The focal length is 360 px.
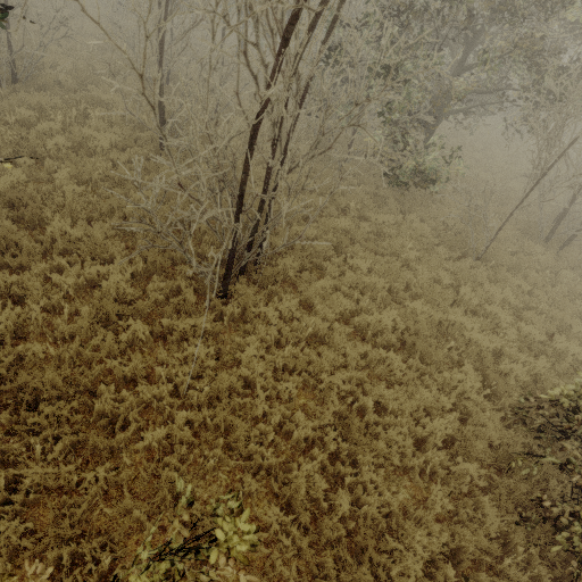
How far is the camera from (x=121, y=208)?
315 inches

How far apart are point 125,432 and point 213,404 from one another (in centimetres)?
129

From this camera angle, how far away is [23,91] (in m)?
10.9

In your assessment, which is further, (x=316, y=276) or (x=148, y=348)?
(x=316, y=276)

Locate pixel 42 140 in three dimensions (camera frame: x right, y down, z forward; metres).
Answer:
(-6.41, -3.88, 9.30)

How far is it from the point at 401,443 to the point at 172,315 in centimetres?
429

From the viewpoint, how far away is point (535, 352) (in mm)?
8530

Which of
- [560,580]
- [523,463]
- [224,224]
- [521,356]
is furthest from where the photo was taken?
[521,356]

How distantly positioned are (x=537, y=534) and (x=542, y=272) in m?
8.64

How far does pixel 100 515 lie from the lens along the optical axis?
4213 millimetres

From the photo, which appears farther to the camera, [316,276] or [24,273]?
[316,276]

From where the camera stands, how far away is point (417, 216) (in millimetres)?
11899

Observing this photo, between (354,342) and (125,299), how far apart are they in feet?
14.1

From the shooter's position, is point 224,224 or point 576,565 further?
point 576,565

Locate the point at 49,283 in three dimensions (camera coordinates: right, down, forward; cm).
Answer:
(-434, -13, 648)

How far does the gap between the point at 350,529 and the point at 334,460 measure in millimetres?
889

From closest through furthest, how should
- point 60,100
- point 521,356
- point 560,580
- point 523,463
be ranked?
point 560,580
point 523,463
point 521,356
point 60,100

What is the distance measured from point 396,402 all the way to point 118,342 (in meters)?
4.69

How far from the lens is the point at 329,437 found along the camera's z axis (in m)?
5.32

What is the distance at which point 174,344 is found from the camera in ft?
20.1

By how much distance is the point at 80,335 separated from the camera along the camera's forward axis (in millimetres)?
5826

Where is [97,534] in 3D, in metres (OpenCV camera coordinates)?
(-2.21, 2.78, 4.12)

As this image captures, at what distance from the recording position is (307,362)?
256 inches
